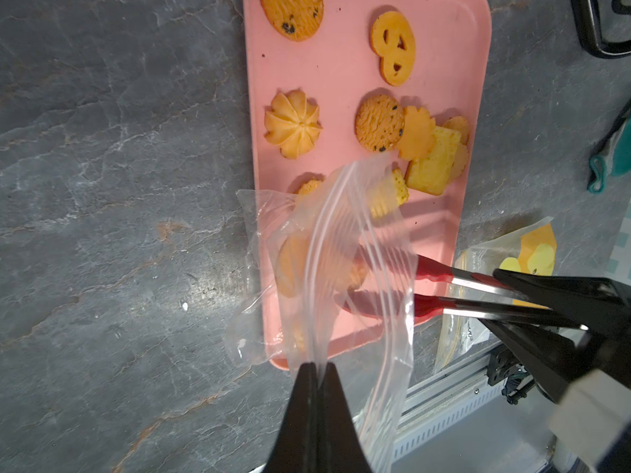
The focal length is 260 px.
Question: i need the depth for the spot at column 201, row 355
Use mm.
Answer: The depth is 220 mm.

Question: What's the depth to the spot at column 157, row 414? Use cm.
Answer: I'd estimate 21.9 cm.

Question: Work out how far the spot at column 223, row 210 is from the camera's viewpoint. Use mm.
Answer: The camera is 193 mm from the spot at column 223, row 210.

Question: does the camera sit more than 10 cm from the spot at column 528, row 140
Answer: yes

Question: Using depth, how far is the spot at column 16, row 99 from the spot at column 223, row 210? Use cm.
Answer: About 11.5 cm.

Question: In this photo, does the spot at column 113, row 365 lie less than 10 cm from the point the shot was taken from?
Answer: no

